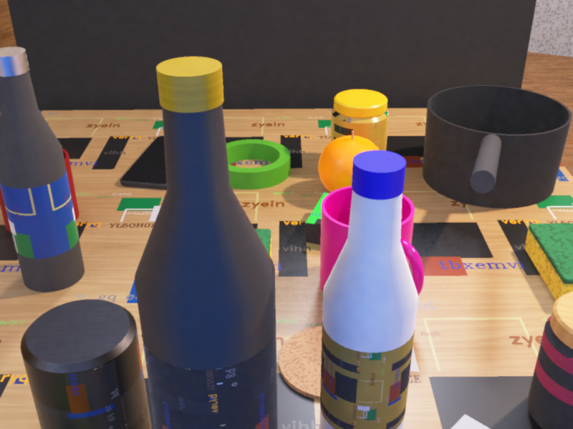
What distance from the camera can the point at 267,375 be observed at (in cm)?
38.4

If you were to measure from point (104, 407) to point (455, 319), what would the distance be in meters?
0.333

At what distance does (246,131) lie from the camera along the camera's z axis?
3.338 ft

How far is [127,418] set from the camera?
457mm

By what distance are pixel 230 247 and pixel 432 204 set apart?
1.705 feet

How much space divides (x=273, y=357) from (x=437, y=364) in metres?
0.237

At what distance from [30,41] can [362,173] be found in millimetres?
855

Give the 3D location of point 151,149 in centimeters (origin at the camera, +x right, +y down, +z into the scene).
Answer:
(-18.7, -9.0, 94.1)

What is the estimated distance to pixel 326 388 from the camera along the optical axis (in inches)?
17.93

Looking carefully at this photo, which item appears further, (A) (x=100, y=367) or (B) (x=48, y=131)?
(B) (x=48, y=131)

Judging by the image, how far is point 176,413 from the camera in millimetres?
377

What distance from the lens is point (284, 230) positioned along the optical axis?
2.518 ft

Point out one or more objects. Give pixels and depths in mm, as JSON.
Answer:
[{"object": "pot", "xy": [518, 153], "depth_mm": 771}]

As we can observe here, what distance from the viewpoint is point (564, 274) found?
63.5cm

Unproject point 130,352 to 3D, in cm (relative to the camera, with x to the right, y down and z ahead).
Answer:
(-10.1, 9.0, 44.3)

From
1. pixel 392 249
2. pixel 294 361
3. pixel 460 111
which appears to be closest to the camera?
pixel 392 249

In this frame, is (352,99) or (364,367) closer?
(364,367)

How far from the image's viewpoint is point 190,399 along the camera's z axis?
36.7cm
